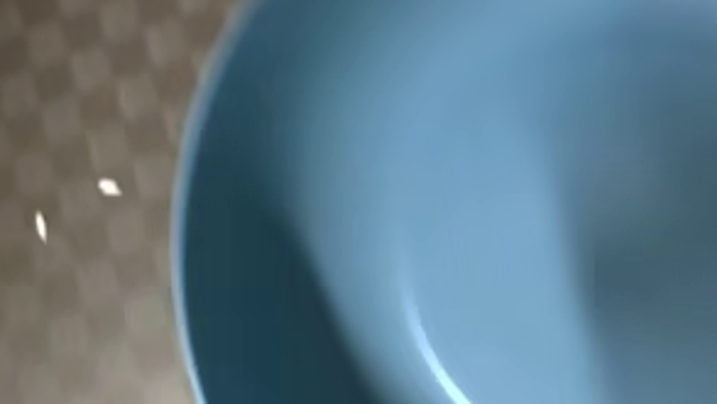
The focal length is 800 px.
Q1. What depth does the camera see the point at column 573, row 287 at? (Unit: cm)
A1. Somewhere near 20.3 cm.

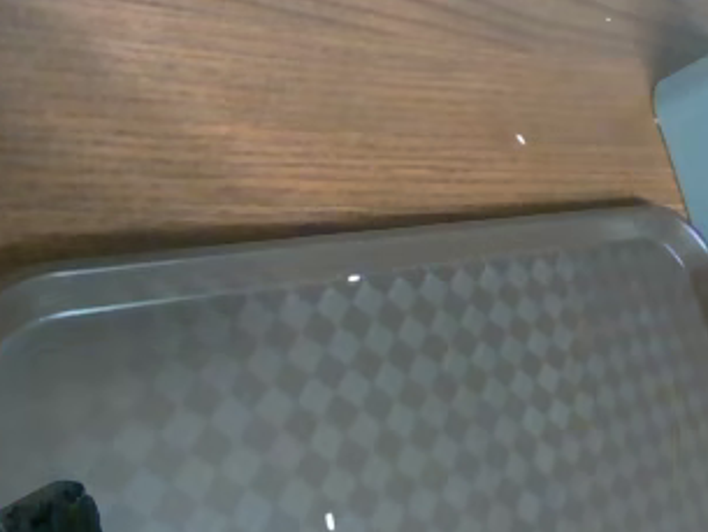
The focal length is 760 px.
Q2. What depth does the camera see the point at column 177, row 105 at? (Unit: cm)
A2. Somewhere near 32.5 cm.

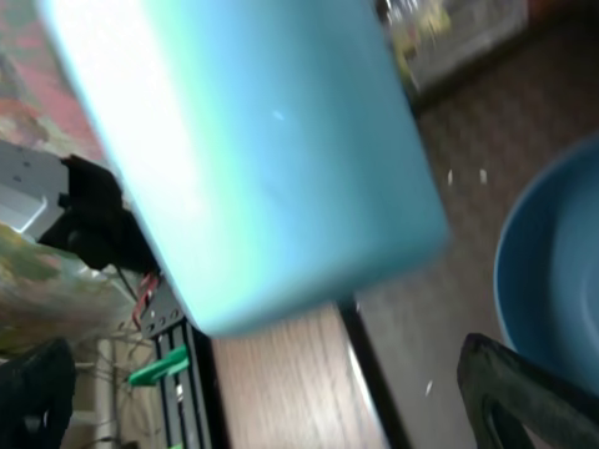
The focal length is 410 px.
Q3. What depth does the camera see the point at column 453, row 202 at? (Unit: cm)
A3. Somewhere near 33.5 cm.

